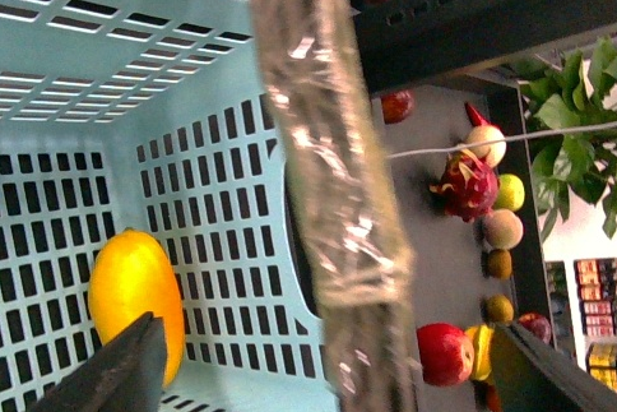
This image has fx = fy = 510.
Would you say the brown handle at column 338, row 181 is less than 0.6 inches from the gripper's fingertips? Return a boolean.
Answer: False
